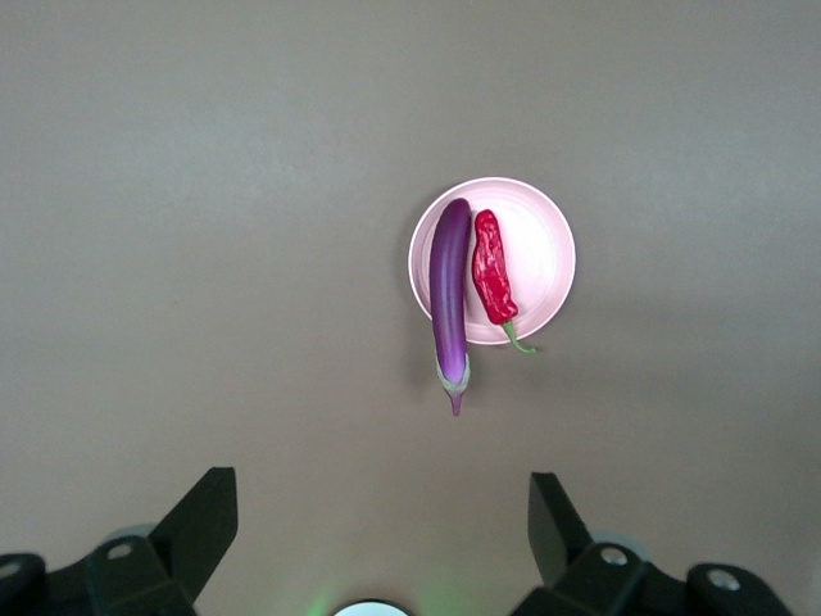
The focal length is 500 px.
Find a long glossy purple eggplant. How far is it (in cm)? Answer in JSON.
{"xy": [452, 236], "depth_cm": 55.7}
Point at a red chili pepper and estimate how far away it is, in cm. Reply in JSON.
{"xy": [491, 281], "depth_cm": 57.5}
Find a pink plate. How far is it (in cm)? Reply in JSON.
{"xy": [536, 238], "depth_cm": 60.8}
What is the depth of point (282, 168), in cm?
59.7
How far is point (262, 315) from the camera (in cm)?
62.9
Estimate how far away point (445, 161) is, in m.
0.597
